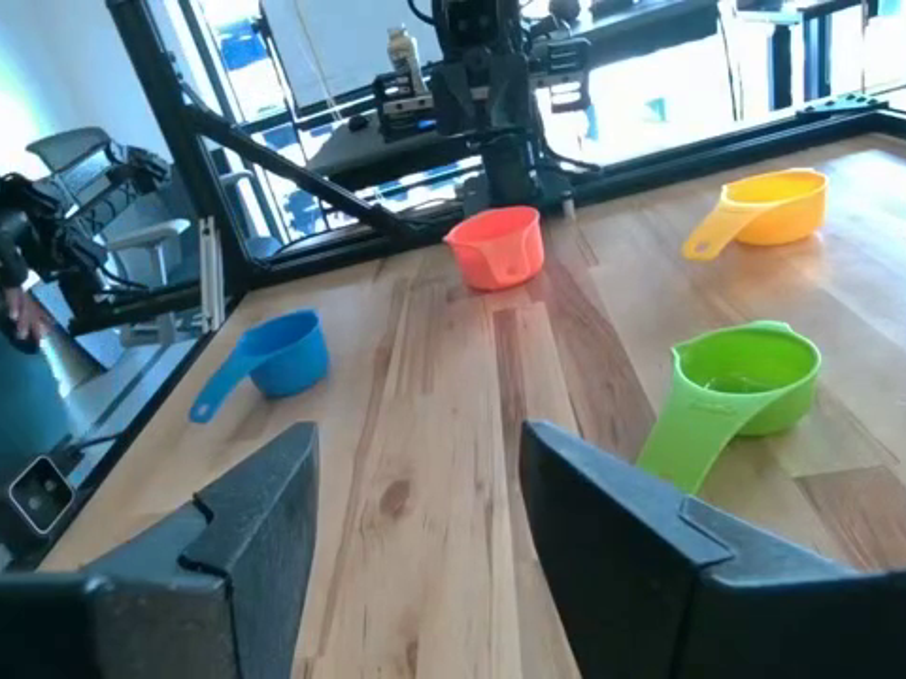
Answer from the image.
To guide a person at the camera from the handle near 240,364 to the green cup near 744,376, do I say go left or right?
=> right
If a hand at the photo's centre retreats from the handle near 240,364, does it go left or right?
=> right
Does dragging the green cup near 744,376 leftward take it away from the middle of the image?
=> no
